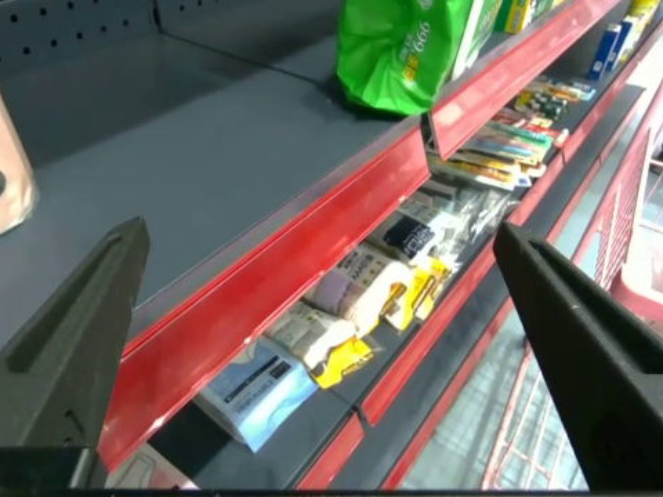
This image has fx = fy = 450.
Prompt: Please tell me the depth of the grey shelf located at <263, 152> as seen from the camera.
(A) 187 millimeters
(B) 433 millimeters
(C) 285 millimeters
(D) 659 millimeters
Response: (C) 285 millimeters

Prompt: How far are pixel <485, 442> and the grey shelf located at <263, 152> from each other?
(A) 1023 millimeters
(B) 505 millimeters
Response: (A) 1023 millimeters

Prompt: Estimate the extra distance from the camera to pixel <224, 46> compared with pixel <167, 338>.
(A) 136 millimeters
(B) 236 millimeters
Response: (B) 236 millimeters

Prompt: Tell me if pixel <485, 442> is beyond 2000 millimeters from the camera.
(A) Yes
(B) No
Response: (B) No

